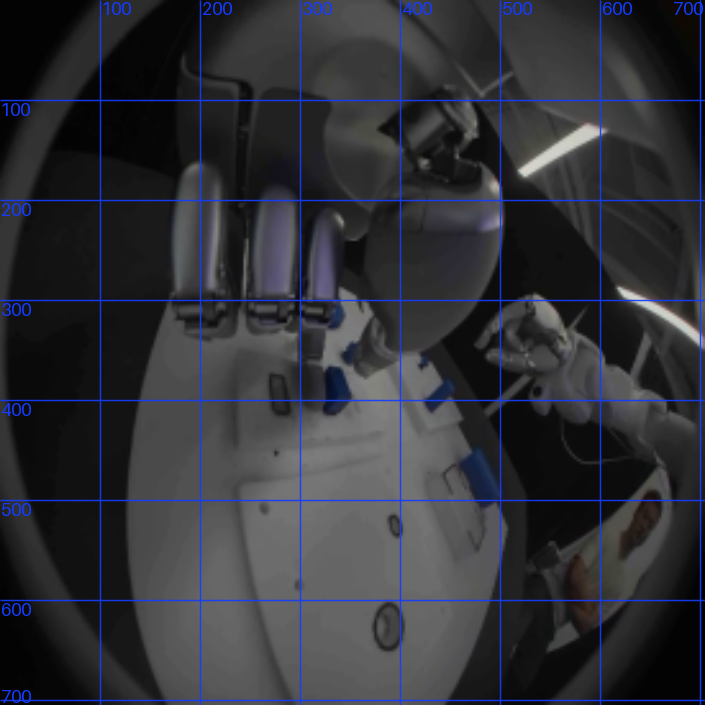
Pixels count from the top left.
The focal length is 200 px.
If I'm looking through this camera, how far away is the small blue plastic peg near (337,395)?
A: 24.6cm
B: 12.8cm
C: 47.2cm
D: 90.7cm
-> B
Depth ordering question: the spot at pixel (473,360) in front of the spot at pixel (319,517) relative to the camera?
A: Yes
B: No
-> B
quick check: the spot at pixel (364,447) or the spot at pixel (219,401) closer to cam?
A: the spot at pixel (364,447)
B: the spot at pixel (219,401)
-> B
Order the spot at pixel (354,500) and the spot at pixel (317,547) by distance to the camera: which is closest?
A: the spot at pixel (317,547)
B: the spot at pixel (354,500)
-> A
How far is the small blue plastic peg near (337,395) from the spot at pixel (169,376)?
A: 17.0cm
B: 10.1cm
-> B
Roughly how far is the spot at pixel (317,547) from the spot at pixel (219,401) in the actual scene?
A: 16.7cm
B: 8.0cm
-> B
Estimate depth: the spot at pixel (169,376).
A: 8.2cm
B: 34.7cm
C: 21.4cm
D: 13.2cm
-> A
